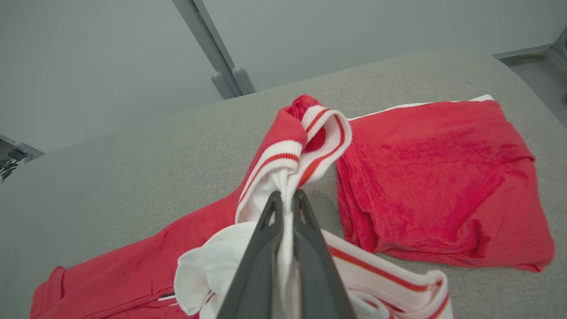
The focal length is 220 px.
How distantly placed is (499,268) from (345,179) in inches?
5.89

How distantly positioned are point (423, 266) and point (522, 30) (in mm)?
802

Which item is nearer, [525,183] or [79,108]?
[525,183]

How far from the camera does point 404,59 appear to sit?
337 mm

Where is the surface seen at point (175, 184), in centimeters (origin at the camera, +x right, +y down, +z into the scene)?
(-15.2, 1.0, 31.0)

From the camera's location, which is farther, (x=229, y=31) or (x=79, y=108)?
(x=79, y=108)

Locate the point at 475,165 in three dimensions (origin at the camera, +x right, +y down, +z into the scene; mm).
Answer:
(175, -10, 194)

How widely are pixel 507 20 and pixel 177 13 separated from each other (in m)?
0.857

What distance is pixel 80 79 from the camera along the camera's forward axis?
0.683 meters

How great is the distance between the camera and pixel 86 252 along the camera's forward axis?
11.59 inches

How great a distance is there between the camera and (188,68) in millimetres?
664

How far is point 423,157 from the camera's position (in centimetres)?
19.8

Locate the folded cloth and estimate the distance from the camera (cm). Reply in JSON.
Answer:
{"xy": [443, 177], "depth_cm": 19.2}

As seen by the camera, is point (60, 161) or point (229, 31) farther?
point (229, 31)

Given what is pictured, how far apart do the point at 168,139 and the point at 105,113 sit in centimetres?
65.1

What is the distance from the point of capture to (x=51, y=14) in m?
0.523

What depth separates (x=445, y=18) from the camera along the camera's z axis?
1.761 feet

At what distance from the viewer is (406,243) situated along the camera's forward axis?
176 millimetres
